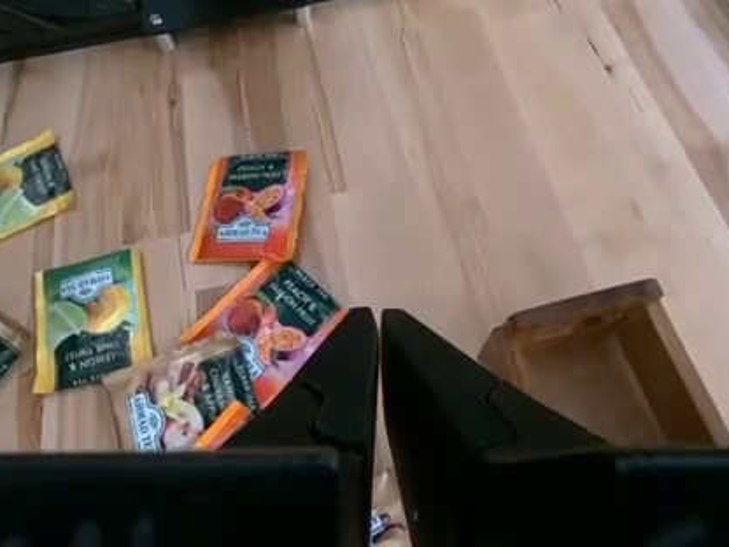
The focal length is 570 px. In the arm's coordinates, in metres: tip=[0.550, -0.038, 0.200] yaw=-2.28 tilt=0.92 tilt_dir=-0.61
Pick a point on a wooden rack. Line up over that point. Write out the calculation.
Wooden rack: at (601, 355)
Where the gripper would land: (400, 480)
Offset right in the image: about 0.106 m
Offset up in the image: about 0.058 m
Image right, in the arm's axes = (cos(yaw), sin(yaw)) = (cos(-2.28), sin(-2.28)) = (-0.651, -0.759)
Image up, in the arm's axes = (-sin(yaw), cos(yaw)) = (0.759, -0.651)
Move = offset right * image right + offset up * image up = 0.106 * (-0.651, -0.759) + 0.058 * (0.759, -0.651) = (-0.025, -0.118) m
Target = tip + move = (0.550, -0.038) + (-0.025, -0.118) = (0.525, -0.156) m
Length of the move = sqrt((-0.025)^2 + (-0.118)^2) = 0.121 m
Lined up already (within 0.02 m)? 0.121 >= 0.02, so no
